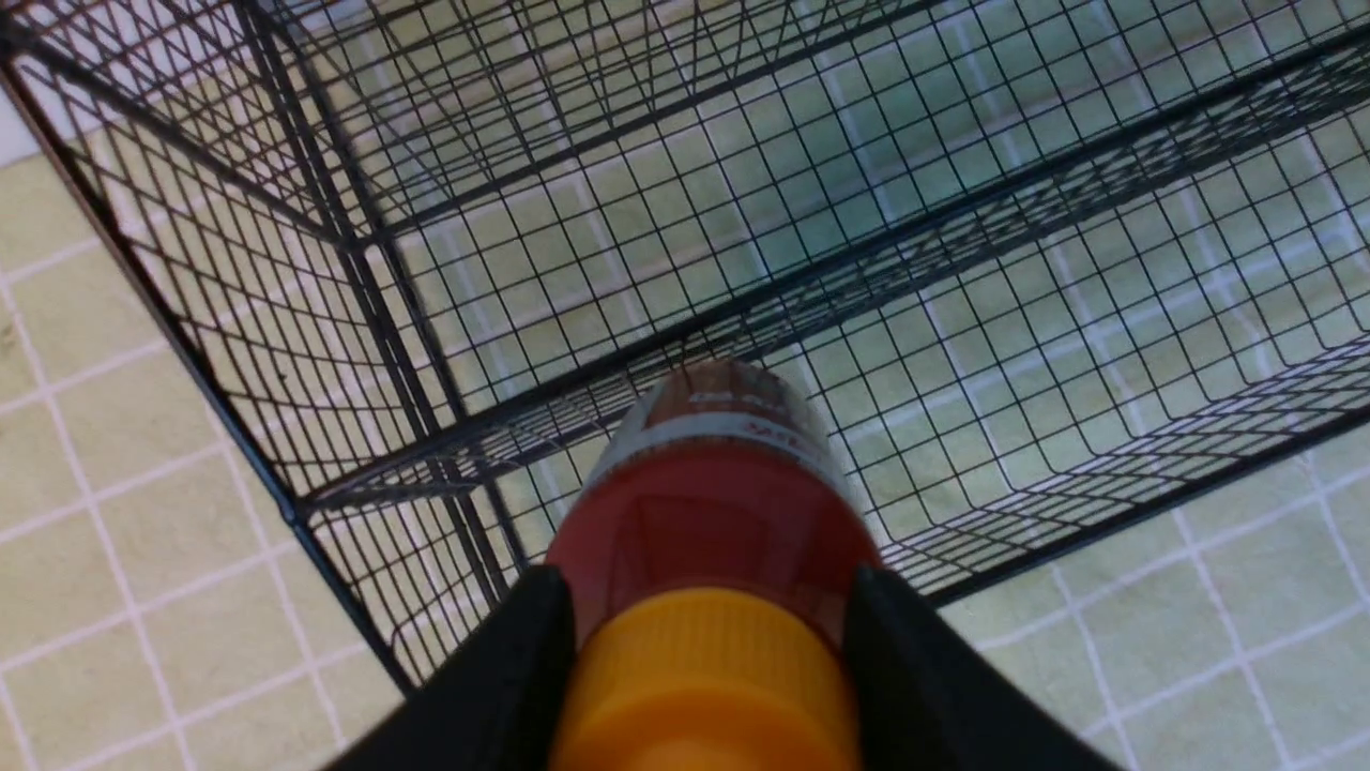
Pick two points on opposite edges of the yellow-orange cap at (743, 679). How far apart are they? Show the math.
Actual size ≈ 2.7 cm
Opposite edges: (572, 679), (845, 679)
Size in pixels = 845 - 572 = 273 px
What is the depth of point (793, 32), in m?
0.346
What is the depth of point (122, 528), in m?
0.327
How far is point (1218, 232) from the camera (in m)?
0.352
